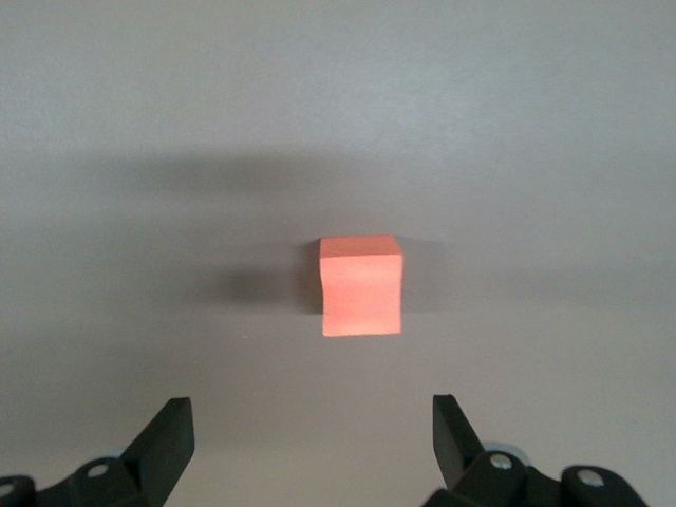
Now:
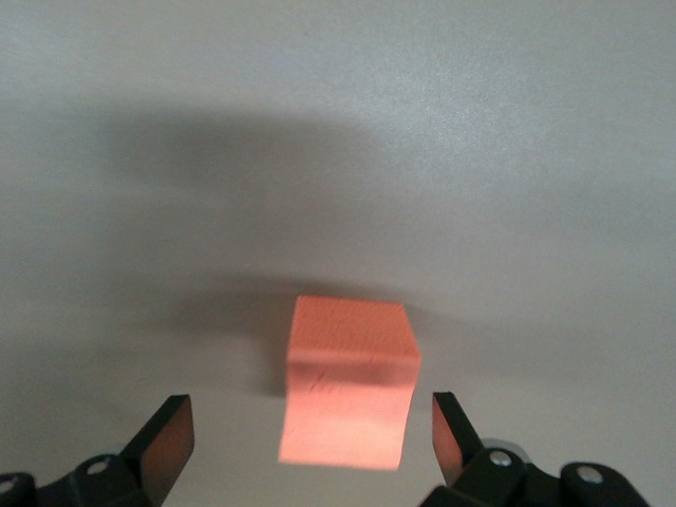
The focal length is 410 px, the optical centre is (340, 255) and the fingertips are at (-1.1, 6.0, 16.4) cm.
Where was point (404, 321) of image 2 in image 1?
[394, 243]
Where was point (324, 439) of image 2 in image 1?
[350, 317]
